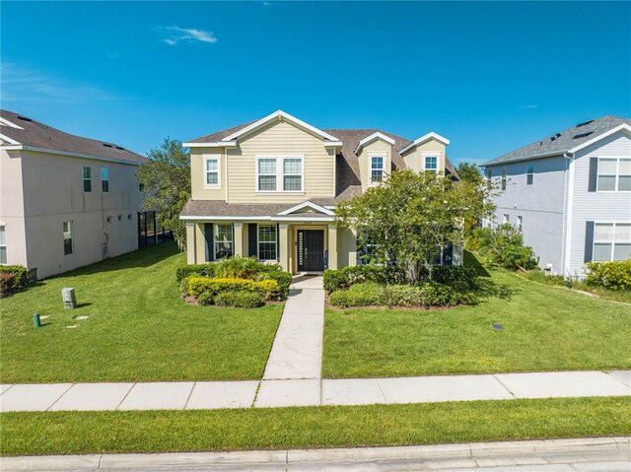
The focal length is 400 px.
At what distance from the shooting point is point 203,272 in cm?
1600

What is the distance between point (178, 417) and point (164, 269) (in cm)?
1488

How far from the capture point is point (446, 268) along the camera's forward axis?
15539mm

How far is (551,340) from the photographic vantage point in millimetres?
10609

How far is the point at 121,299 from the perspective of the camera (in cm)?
1475

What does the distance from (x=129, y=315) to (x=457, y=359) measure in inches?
380

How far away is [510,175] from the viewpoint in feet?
79.2

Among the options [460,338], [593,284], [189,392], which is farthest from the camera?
[593,284]

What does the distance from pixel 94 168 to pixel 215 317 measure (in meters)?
15.2

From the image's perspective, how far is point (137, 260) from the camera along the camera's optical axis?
933 inches

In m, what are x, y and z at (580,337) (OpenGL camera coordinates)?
(7.07, -2.71, -10.80)

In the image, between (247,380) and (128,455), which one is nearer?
(128,455)

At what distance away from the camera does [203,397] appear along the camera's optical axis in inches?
300

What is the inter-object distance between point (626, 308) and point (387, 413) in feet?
36.9

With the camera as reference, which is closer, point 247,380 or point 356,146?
point 247,380

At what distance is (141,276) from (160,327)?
852 centimetres

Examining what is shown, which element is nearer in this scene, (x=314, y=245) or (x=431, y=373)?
(x=431, y=373)

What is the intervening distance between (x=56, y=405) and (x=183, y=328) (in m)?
4.20

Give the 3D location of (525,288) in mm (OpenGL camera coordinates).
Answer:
(8553, -2133, -16516)

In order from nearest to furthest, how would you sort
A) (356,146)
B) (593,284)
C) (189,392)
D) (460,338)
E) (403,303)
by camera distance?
(189,392) < (460,338) < (403,303) < (593,284) < (356,146)

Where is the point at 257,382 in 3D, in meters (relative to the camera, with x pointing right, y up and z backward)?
(-1.18, -3.01, -8.29)

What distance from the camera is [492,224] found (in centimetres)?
2731

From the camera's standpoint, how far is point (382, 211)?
1355cm
